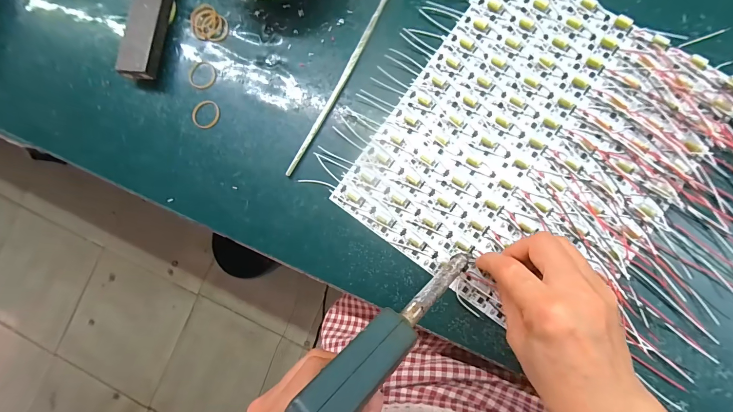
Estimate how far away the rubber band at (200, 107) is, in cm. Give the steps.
Edge pixels: (191, 114), (220, 114)
Real size ~ 3.0 cm
Apparent size = 220 - 191 = 29 px
Focal length ~ 320 px
Depth = focal length * real size / apparent size = 320 * 3.0 / 29 = 33.1 cm
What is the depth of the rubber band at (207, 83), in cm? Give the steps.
Edge pixels: (188, 75), (217, 75)
Real size ~ 3.0 cm
Apparent size = 217 - 188 = 29 px
Depth = focal length * real size / apparent size = 320 * 3.0 / 29 = 33.1 cm
